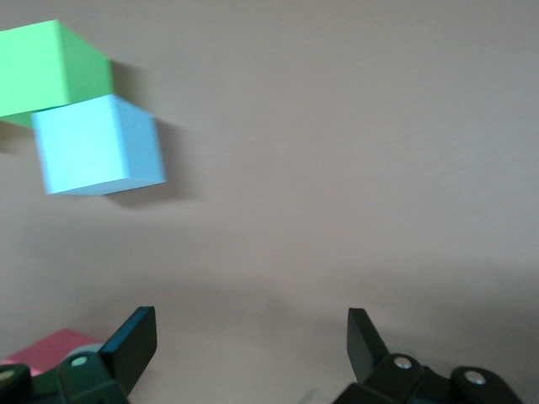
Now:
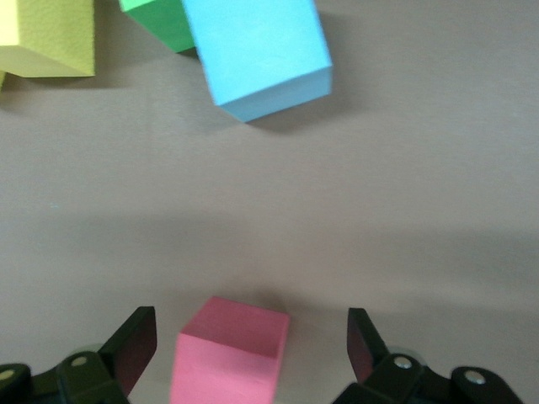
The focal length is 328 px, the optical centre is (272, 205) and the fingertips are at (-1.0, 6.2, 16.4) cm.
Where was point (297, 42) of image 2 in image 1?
[106, 160]
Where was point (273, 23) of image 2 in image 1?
[92, 143]
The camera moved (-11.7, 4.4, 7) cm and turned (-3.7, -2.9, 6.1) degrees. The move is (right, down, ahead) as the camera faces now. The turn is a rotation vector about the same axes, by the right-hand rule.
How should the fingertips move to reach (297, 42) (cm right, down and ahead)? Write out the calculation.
In image 1: (106, 160)
Lens distortion: small
Without the rotation = (106, 160) rotated by (3.7, 2.9, -6.1) degrees = (120, 156)
Parallax in x = 120 - 297 = -177 px
Pixels from centre = 120 - 272 = -152 px
Depth = (focal length · move right - pixels from centre · move ahead) / parallax = (328 · (-11.7) - (-152) · 7) / (-177) = (-3837.6 - (-1064)) / (-177) = -2773.6 / (-177) = 15.7 cm
Right of the camera = (x - centre x) · depth / focal length = (297 - 272) · 15.7 / 328 = 1.2 cm
Down from the camera = (y - centre y) · depth / focal length = (42 - 205) · 15.7 / 328 = -7.8 cm
Offset = (right, down, depth) - fingertips = (1.2, -7.8, 15.7) - (-1.0, 6.2, 16.4) = (2.2, -14.0, -0.7) cm
Between the fingers? no
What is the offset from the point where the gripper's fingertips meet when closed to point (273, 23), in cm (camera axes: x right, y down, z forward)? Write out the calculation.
In image 1: (92, 143)
Lens distortion: small
Without the rotation = (92, 143) rotated by (3.7, 2.9, -6.1) degrees = (104, 141)
Parallax in x = 104 - 273 = -169 px
Pixels from centre = 104 - 272 = -168 px
Depth = (focal length · move right - pixels from centre · move ahead) / parallax = (328 · (-11.7) - (-168) · 7) / (-169) = (-3837.6 - (-1176)) / (-169) = -2661.6 / (-169) = 15.7 cm
Right of the camera = (x - centre x) · depth / focal length = (273 - 272) · 15.7 / 328 = 0.0 cm
Down from the camera = (y - centre y) · depth / focal length = (23 - 205) · 15.7 / 328 = -8.7 cm
Offset = (right, down, depth) - fingertips = (0.0, -8.7, 15.7) - (-1.0, 6.2, 16.4) = (1.0, -14.9, -0.7) cm
Between the fingers? no
